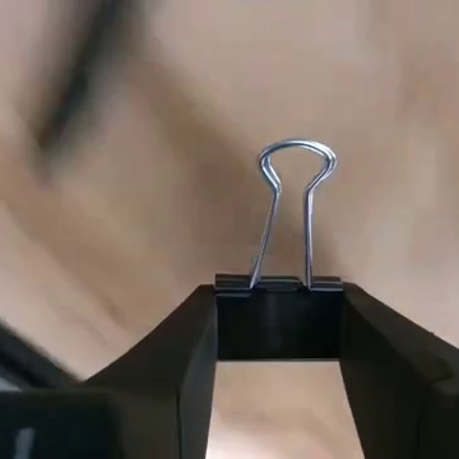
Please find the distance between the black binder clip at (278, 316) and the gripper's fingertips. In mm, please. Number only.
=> 10
